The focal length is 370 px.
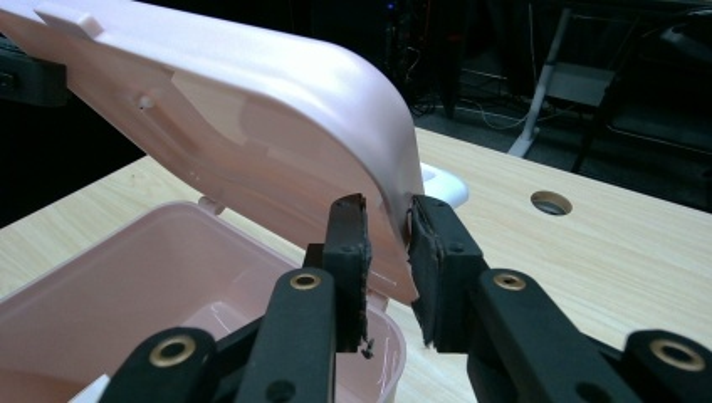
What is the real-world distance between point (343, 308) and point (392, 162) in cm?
3.7

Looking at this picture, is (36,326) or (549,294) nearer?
(36,326)

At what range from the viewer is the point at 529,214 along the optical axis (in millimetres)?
456

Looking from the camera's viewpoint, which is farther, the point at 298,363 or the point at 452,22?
the point at 452,22

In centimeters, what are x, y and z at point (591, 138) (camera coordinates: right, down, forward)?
(75.1, -19.8, 115.1)

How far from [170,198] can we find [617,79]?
1209 millimetres

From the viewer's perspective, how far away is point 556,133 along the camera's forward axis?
71.92 inches

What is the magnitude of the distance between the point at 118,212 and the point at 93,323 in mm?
240

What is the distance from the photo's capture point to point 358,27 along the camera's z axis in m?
1.802

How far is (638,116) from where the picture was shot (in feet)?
3.537

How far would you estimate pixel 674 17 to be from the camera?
0.886 metres

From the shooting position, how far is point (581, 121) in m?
1.901

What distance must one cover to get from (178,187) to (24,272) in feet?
0.608

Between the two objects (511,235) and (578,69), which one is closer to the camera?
(511,235)

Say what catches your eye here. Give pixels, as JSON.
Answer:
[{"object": "lid", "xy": [252, 118]}]

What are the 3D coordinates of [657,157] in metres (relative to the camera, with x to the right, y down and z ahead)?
(1.391, -0.202, 1.667)

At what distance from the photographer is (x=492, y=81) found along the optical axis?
2167 millimetres

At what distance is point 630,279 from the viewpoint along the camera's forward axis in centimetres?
37.7
